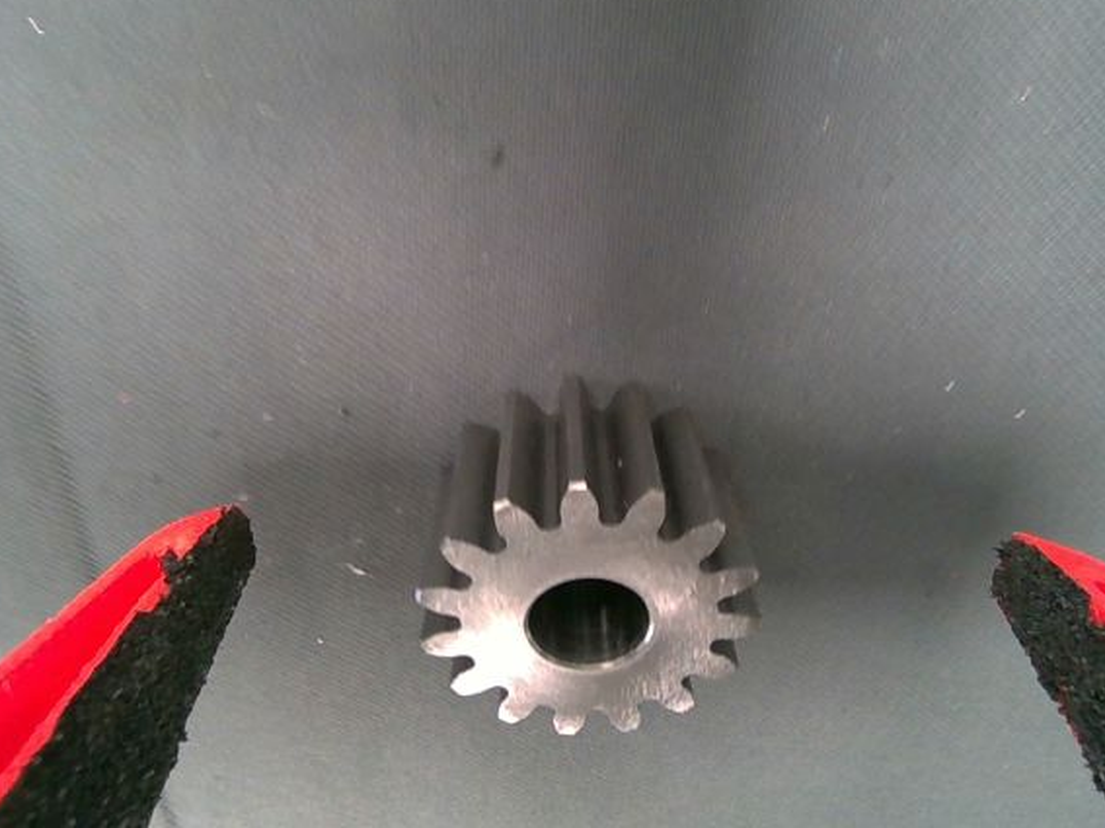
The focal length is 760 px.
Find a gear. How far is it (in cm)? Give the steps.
Location: (579, 599)
Opposite edges: (554, 719), (647, 399)
Apparent span = sqrt((647 - 554)^2 + (719 - 399)^2) = 333 px
Actual span ≈ 4.3 cm
Distance from the camera = focal length * actual span / apparent span = 760 * 4.3 / 333 = 9.8 cm
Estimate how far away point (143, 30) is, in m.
0.08
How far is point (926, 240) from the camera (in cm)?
9.2
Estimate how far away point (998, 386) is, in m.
0.10
